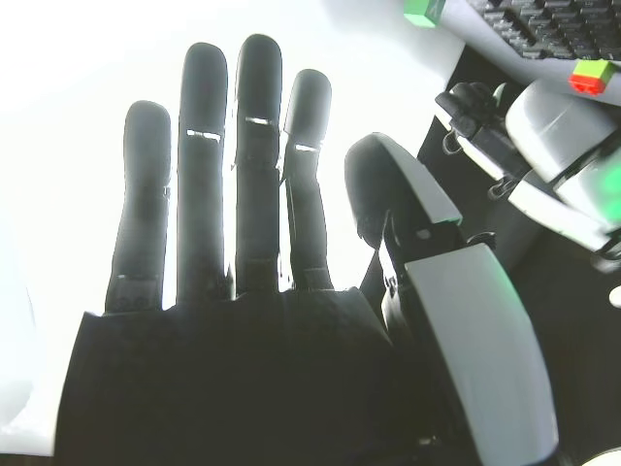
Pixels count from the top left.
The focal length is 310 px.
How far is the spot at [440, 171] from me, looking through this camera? 53 centimeters
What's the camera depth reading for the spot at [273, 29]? 33 centimeters
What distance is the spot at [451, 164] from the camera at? 53 centimeters
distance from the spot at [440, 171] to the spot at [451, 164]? 2 centimeters
